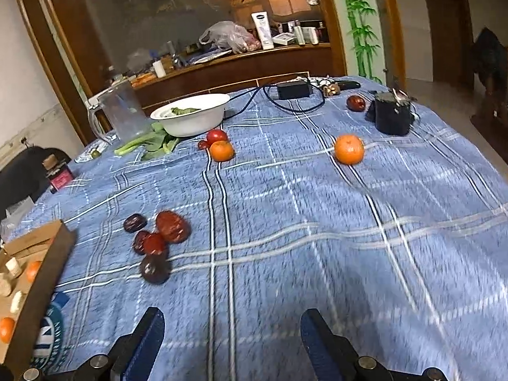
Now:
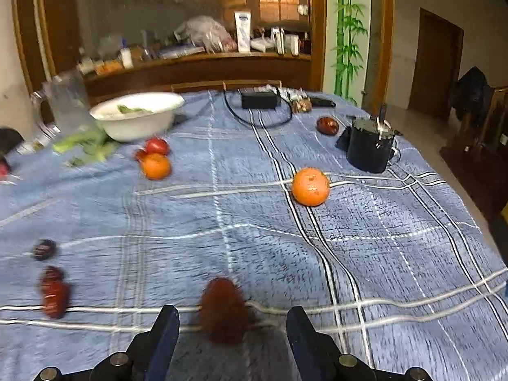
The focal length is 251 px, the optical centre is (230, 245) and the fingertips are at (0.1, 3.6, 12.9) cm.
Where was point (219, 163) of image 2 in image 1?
[273, 142]
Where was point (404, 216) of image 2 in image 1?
[427, 164]
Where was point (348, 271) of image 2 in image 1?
[386, 201]
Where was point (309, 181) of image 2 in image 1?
[347, 144]
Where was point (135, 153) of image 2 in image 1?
[198, 144]
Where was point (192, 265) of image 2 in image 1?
[268, 213]
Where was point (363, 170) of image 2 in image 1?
[390, 134]
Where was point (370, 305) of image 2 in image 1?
[406, 223]
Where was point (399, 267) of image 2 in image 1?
[427, 200]
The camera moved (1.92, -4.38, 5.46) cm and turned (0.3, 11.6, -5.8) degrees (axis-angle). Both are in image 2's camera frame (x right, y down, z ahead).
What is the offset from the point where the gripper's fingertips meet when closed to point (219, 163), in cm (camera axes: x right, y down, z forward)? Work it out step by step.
Same point in image 1: (273, 142)
Lens distortion: too large to triangulate
Depth by eye: about 27.8 cm
Right of the camera: about -1.3 cm
Down from the camera: about -9.5 cm
Offset = (right, down, depth) - fingertips = (-1.3, -9.5, 27.8) - (0.1, 3.6, 12.9) = (-1.4, -13.1, 14.9) cm
Between the fingers? no
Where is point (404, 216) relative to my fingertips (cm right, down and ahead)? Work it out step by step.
Same point in image 1: (427, 164)
Lens distortion: too large to triangulate
Depth by eye: about 20.5 cm
Right of the camera: about 17.3 cm
Down from the camera: about -2.9 cm
Offset = (right, down, depth) - fingertips = (17.3, -2.9, 20.5) - (0.1, 3.6, 12.9) = (17.2, -6.5, 7.6) cm
Between the fingers? no
